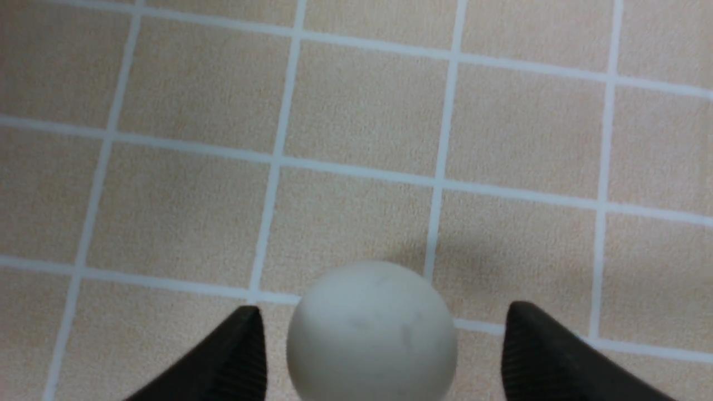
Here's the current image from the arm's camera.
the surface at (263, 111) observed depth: 150 mm
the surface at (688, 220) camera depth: 150 mm
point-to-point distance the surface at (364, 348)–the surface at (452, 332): 23 mm
